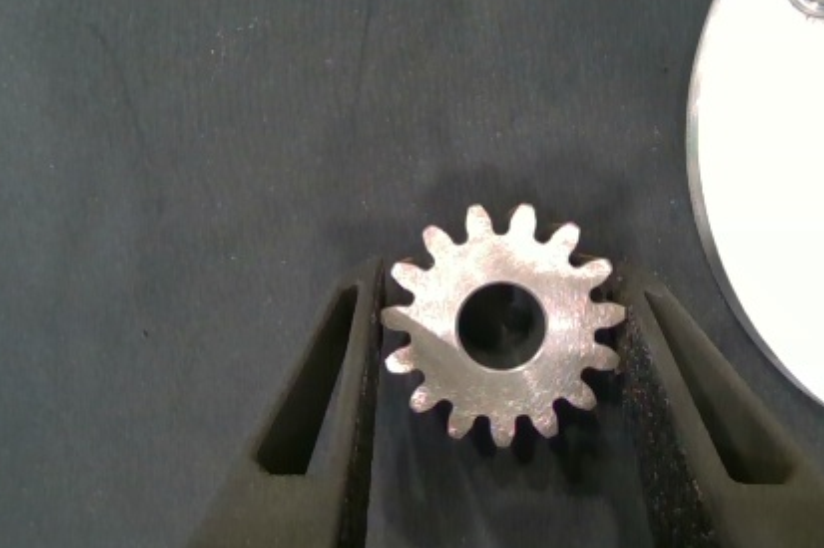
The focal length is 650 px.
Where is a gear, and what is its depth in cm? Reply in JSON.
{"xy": [509, 266], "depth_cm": 11.6}
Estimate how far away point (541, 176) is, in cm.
13.0
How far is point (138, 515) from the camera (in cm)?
14.1
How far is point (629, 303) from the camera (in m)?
0.11
